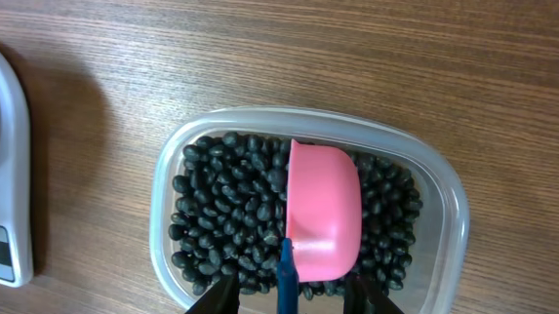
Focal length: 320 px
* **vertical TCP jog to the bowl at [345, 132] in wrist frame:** 2.8 centimetres up
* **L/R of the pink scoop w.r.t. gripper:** right
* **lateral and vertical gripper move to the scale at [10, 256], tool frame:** 25.2 centimetres left, 10.9 centimetres down
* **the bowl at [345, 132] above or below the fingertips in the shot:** above
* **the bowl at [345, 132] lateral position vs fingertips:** 2.3 centimetres right
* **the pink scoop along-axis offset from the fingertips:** 5.3 centimetres
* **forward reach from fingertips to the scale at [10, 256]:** 14.7 centimetres
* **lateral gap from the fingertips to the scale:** 25.2 centimetres left
